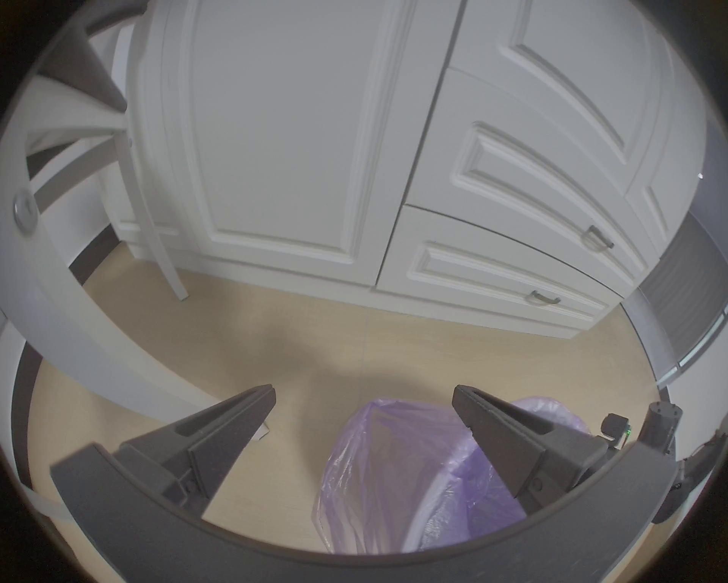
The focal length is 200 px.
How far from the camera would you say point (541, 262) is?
11.77 inches

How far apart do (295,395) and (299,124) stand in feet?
1.345

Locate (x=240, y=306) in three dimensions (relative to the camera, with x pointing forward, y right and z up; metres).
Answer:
(0.403, -0.281, -0.032)

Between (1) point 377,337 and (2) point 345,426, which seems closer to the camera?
(2) point 345,426

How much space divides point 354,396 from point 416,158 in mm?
386

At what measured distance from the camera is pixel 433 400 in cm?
34.5

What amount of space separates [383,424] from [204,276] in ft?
1.784

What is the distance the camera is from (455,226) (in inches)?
10.95

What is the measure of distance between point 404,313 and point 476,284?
180mm

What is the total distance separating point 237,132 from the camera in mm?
194

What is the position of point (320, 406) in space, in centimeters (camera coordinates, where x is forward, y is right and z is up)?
(30.8, -7.5, -19.7)

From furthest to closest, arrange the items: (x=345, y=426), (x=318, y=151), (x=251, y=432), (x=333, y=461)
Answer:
(x=345, y=426) → (x=333, y=461) → (x=318, y=151) → (x=251, y=432)

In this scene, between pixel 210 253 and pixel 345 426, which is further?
pixel 210 253

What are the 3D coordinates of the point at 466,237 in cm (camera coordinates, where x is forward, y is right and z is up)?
(29.0, 16.6, 8.9)

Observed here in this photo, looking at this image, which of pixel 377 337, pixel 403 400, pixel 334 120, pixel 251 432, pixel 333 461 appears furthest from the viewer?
pixel 377 337

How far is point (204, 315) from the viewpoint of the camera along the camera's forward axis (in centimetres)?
36.6

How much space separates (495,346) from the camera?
45.4 centimetres

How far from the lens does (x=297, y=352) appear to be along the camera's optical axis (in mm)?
366

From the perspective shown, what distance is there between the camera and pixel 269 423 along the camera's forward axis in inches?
10.64

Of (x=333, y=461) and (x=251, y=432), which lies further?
(x=333, y=461)

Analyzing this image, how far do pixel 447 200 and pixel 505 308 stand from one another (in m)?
0.318

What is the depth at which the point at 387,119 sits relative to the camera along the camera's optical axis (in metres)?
0.184

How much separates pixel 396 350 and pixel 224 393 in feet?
1.136
